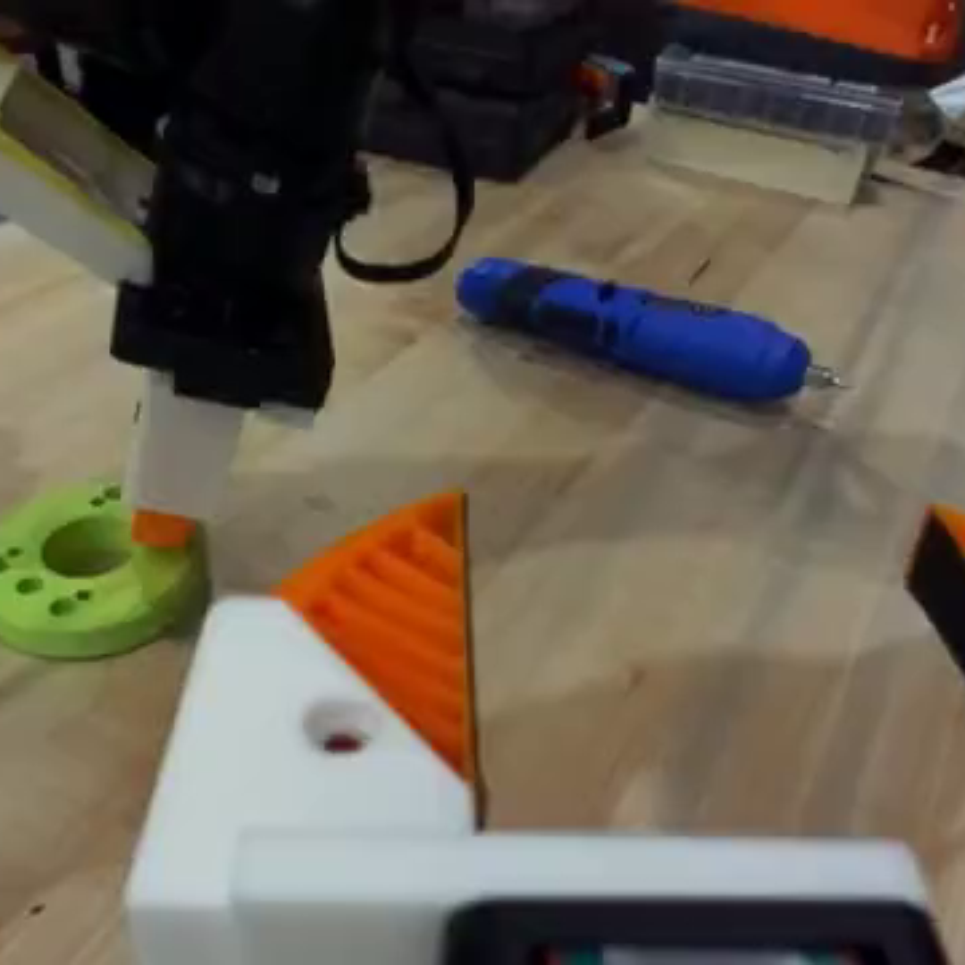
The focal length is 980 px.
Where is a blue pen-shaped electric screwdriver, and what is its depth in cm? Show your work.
Location: (703, 347)
Endpoints: (459, 292), (843, 380)
Apparent size = sqrt((843 - 459)**2 + (380 - 292)**2) = 394 px
Real size ~ 23.1 cm
Distance = focal length * real size / apparent size = 980 * 23.1 / 394 = 57.5 cm
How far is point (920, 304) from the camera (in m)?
0.662
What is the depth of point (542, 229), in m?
0.724
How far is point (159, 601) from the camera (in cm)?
37.3
